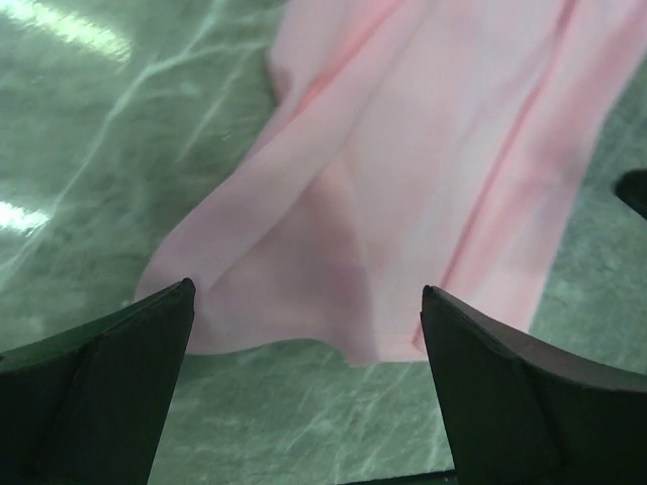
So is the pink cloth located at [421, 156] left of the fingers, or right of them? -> Right.
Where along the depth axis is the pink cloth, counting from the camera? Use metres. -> Roughly 0.228 m.
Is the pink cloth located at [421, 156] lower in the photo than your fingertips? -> No.
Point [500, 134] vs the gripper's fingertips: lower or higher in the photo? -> Higher.
